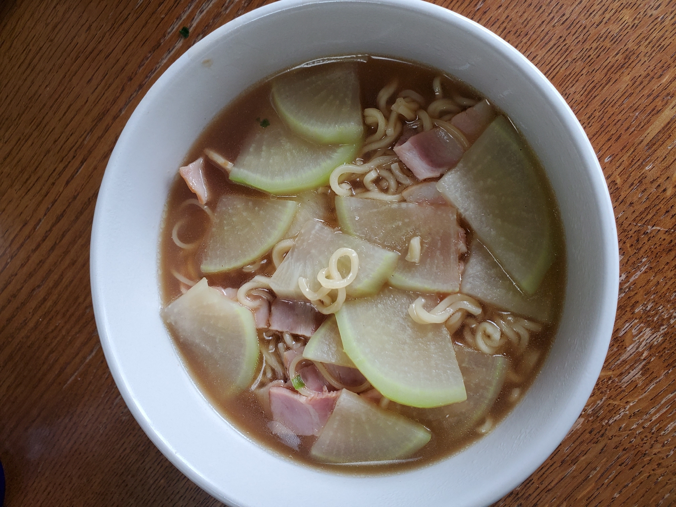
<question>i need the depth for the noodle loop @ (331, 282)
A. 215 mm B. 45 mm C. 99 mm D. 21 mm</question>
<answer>A. 215 mm</answer>
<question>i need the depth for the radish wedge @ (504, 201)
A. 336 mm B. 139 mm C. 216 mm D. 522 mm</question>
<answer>C. 216 mm</answer>
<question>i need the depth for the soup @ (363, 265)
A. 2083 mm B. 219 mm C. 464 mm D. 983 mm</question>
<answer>B. 219 mm</answer>
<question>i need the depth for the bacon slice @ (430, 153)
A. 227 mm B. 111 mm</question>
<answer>A. 227 mm</answer>
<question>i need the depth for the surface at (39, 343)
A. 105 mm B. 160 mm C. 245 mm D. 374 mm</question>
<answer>C. 245 mm</answer>
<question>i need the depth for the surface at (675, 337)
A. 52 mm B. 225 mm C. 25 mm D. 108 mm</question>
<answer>B. 225 mm</answer>
